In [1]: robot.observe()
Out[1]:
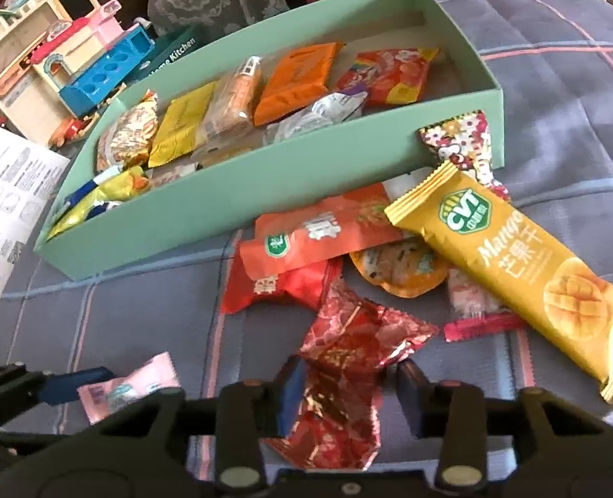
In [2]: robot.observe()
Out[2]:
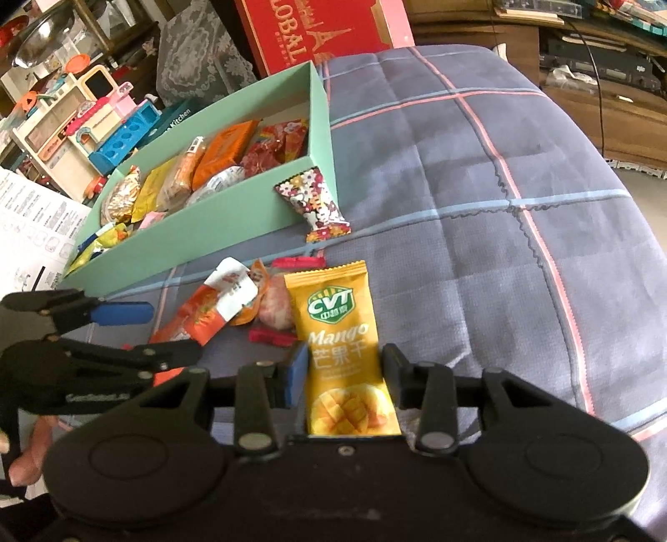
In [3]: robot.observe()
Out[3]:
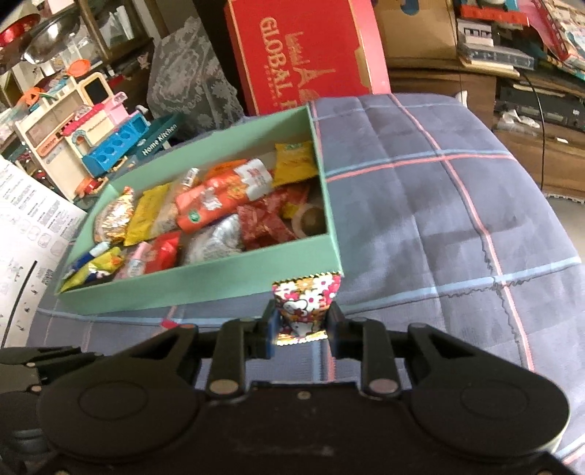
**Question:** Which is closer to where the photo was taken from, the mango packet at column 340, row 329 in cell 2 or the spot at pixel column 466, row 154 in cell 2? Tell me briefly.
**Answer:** That would be the mango packet at column 340, row 329 in cell 2.

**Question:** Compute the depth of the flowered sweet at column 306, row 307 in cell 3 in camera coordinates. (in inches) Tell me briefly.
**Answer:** Approximately 5.0 inches.

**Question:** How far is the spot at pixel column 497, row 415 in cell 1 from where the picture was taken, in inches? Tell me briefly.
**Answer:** Roughly 3.0 inches.

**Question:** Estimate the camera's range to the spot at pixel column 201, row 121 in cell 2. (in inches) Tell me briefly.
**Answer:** 15.1 inches from the camera.

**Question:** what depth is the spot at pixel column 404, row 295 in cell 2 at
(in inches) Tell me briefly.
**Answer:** The camera is 7.3 inches from the spot at pixel column 404, row 295 in cell 2.

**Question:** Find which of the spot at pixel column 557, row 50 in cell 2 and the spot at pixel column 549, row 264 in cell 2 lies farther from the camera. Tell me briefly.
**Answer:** The spot at pixel column 557, row 50 in cell 2 is further away.

